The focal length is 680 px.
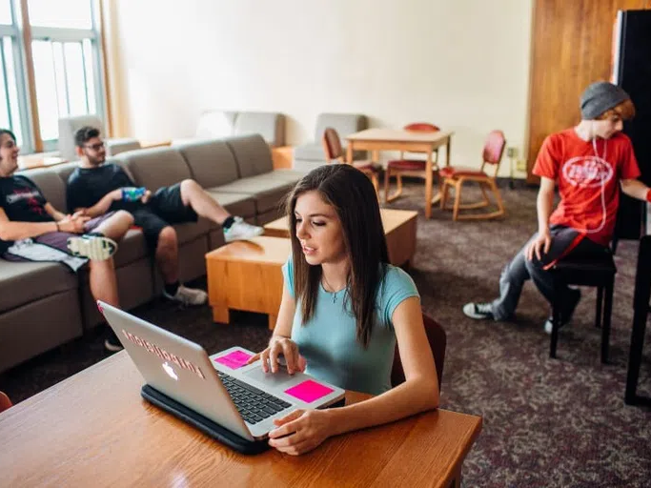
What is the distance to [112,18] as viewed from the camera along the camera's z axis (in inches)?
349

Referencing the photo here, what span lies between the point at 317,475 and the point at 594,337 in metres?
2.64

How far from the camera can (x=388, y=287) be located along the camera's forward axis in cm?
144

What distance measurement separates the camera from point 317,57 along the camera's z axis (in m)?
7.95

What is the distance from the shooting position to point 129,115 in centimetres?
921

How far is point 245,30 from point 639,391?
265 inches

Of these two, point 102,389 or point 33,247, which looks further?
point 33,247

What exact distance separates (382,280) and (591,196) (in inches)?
77.3

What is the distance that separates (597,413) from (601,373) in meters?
0.38

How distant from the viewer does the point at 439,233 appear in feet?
17.9

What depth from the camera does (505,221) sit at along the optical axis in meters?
5.83

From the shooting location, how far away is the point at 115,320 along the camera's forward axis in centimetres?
121

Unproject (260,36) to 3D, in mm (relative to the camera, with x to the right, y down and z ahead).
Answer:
(-786, -2515, 8212)

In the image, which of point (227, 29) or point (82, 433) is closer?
point (82, 433)

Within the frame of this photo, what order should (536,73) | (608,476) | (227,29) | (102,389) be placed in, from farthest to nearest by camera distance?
(227,29) → (536,73) → (608,476) → (102,389)

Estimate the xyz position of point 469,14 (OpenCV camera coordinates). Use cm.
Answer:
(150, -239, 706)

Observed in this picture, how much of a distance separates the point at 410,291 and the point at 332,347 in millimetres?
222

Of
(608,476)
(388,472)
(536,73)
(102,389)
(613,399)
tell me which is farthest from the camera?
(536,73)

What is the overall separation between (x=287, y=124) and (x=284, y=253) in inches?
194

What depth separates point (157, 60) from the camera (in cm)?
887

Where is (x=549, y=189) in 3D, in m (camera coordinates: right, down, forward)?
(1.05, -0.26, 3.17)

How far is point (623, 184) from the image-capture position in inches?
120

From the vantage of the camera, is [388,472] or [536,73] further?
[536,73]
